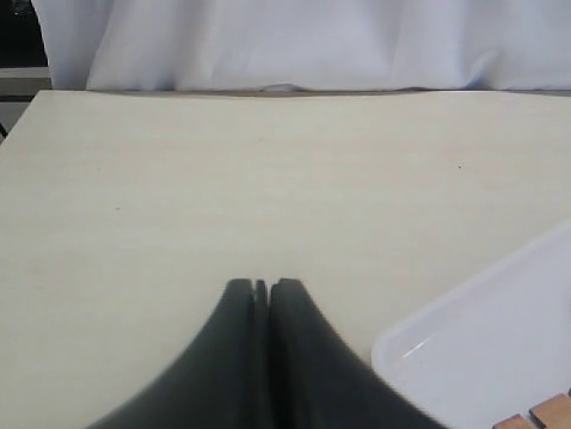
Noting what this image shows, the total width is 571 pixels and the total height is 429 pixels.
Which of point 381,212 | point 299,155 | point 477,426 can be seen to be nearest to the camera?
point 477,426

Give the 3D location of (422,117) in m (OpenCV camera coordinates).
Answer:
(0.144, -0.102, 0.620)

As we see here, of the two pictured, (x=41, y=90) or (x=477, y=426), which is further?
(x=41, y=90)

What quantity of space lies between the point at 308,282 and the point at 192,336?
89mm

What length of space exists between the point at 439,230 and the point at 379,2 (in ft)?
0.973

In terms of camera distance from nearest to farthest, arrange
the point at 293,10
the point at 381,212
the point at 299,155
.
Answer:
the point at 381,212 → the point at 299,155 → the point at 293,10

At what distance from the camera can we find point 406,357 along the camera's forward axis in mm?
347

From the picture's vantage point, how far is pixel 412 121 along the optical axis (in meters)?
0.613

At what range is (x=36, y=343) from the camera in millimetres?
346

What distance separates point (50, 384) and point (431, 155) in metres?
0.377

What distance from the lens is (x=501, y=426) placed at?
30.8cm

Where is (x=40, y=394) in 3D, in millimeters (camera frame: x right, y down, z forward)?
(-131, 96, 316)

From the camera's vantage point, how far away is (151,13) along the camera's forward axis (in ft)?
1.883

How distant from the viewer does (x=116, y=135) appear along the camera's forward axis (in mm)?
557

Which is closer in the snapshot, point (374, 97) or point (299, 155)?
point (299, 155)

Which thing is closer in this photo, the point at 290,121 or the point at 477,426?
the point at 477,426

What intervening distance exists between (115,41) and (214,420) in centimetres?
58.1

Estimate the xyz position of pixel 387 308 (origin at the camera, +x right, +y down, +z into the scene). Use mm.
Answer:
(65, 60, 382)

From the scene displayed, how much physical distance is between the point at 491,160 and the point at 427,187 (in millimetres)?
86

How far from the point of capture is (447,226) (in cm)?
45.7

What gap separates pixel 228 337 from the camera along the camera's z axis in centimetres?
9.0

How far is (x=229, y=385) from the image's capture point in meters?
0.076

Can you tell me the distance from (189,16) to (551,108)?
1.314 ft
